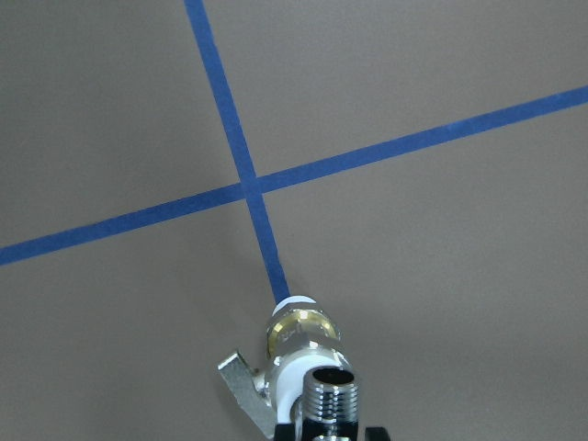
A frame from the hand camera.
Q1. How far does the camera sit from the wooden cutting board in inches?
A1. Not found

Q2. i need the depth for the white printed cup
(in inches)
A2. White printed cup not found

Q3. How far away from the viewer does the point at (344,203) sit in inches?
A3. 10.1

Q4. Compared with the chrome pipe, is the point at (365,370) farther from the camera? Write 1 for yes and 0 for no.
A4. 1

Q5. How far away does the point at (32,228) sit from the point where this was shot in inches?
A5. 9.7

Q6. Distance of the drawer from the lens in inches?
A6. Not in view

